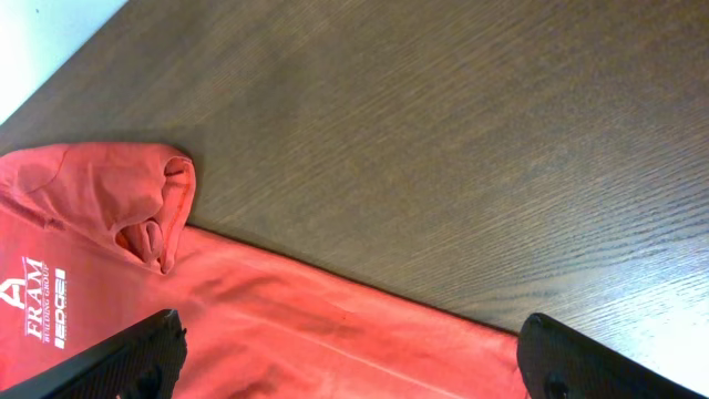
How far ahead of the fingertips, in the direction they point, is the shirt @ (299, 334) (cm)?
Approximately 18.2 centimeters.
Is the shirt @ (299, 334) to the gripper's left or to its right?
Left.
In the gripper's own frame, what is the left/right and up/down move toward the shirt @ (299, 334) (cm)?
Left 5.0 centimeters / down 18.5 centimeters.
